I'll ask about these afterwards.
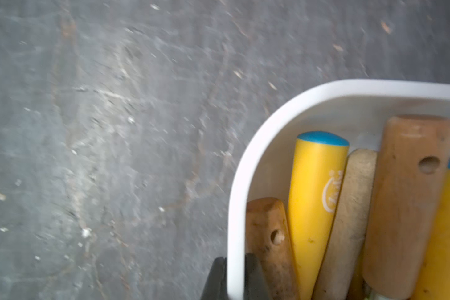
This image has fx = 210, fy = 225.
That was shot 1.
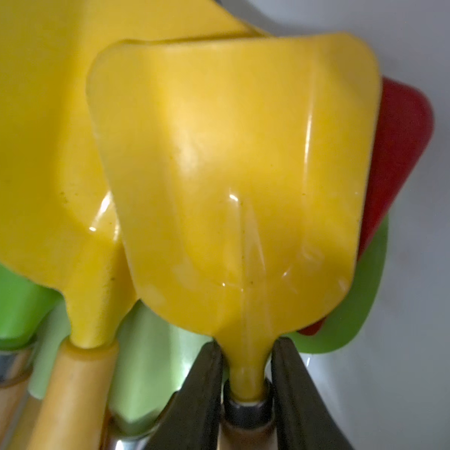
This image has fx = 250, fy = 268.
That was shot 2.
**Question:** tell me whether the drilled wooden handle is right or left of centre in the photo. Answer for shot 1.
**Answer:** Right

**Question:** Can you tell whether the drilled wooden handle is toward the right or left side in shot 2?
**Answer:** Left

